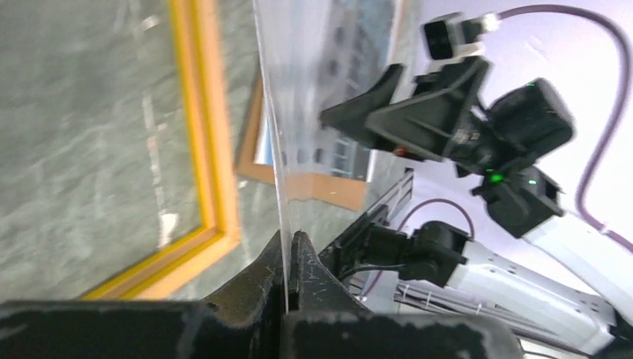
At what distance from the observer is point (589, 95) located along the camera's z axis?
65.2 centimetres

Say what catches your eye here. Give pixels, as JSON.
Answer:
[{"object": "clear sheet", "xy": [310, 76]}]

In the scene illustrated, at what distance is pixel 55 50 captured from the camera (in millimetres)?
177

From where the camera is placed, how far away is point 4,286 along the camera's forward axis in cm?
17.2

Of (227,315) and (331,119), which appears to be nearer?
(227,315)

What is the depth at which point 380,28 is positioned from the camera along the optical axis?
0.529 metres

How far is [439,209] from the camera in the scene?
2.764ft

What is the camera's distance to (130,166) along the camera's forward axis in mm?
222

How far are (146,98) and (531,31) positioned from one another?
67.8 cm

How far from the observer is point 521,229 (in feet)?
1.432

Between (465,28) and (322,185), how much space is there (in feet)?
0.729

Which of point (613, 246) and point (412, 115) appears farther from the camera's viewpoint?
point (613, 246)

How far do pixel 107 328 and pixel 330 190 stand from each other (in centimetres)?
43.9

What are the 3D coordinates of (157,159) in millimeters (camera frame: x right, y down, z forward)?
(-101, -13, 239)

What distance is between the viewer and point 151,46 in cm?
22.2

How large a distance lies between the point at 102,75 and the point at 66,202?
69 millimetres

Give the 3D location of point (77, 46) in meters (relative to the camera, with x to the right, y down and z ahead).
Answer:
(-0.118, -0.066, 0.186)

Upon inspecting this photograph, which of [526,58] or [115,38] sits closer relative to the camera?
[115,38]
